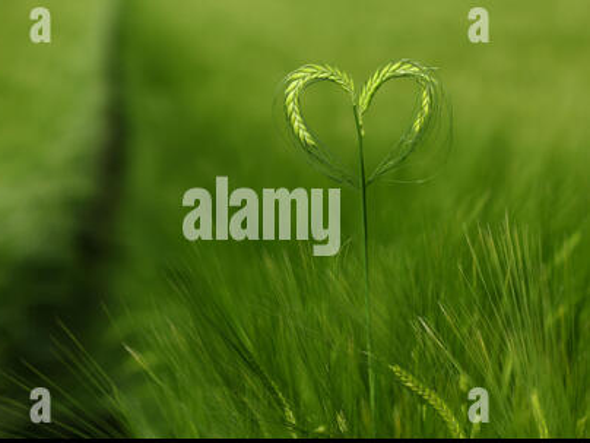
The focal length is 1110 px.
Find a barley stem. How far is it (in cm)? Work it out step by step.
Position in the image: (365, 244)
Edges: (357, 107), (371, 408)
Apparent span = √((371 − 357)² + (408 − 107)²) = 301 px
Real span ≈ 24.0 cm
Distance from the camera = focal length × real span / apparent span = 1110 × 24.0 / 301 = 88.5 cm
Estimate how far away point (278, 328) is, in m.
0.975
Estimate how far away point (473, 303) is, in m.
0.937
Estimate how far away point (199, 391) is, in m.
1.001
